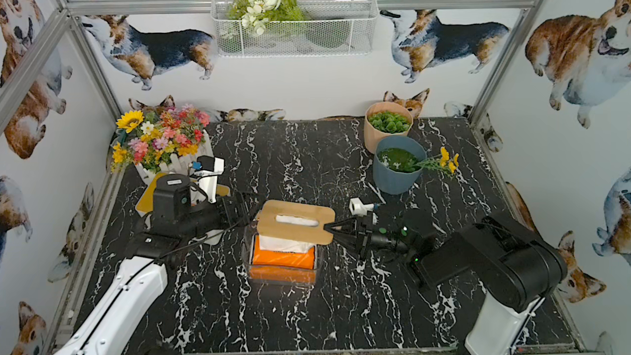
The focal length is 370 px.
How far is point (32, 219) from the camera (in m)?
0.80
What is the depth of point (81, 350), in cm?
43.3
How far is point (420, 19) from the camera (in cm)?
101.8
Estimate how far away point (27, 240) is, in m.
0.80
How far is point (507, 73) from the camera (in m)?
1.09
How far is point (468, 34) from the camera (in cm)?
105.0
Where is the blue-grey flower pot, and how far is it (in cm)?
(395, 168), 103.1 cm
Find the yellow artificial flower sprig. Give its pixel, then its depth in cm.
(441, 162), 93.5 cm
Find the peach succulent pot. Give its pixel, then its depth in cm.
(381, 119), 106.9 cm
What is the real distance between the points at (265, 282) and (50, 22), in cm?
80.5
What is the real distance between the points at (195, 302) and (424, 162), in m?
0.67
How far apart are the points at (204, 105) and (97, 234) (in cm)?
49.1
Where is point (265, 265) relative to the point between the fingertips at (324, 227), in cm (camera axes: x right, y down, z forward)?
-13.4, 9.0, 2.0
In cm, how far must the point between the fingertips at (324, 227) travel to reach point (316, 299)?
18.2
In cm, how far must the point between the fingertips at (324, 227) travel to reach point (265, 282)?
20.8
